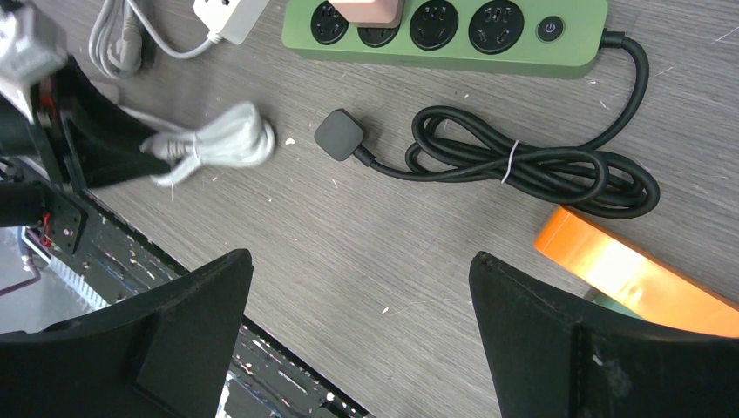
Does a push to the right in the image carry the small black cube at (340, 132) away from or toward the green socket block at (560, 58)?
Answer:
Toward.
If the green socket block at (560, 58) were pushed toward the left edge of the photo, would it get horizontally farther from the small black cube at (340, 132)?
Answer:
No.
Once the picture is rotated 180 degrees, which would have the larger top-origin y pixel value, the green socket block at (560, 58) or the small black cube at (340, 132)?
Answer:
The green socket block.
